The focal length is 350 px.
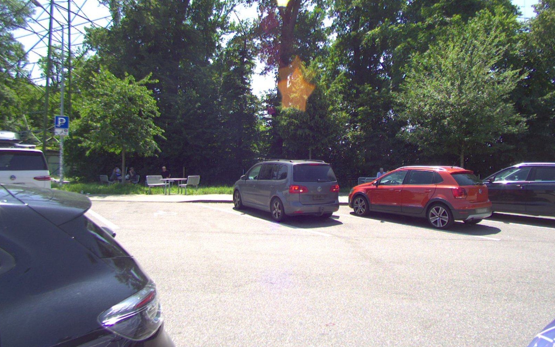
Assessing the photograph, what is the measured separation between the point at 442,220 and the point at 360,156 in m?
17.7

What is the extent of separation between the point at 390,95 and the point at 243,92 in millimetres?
11093

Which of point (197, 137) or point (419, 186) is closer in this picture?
point (419, 186)

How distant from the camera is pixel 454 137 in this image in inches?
682

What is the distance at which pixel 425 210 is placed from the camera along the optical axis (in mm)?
8702

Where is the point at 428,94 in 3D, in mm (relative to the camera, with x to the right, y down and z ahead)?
(8161, -4093, 18756)

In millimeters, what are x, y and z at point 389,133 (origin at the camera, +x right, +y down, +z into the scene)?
(8099, -2787, 25080)

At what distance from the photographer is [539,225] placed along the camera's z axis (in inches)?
341

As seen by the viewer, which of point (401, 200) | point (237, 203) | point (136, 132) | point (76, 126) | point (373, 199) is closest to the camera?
point (401, 200)

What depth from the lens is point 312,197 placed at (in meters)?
8.92

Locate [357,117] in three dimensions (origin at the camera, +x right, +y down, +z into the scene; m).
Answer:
(6.91, -4.68, 30.10)

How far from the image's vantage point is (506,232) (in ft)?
25.6

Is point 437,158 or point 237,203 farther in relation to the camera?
point 437,158

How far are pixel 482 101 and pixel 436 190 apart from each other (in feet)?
33.2

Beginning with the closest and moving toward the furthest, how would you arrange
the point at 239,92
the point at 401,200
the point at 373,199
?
the point at 401,200 < the point at 373,199 < the point at 239,92

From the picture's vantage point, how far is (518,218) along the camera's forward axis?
396 inches

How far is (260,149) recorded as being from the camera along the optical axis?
31.9m

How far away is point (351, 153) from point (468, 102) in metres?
9.37

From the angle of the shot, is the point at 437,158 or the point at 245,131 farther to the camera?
the point at 245,131

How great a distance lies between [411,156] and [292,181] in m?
17.6

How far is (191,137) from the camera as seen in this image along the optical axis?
87.6 feet

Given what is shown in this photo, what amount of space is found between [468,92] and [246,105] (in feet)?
48.3

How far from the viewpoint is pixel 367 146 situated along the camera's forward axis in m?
24.6
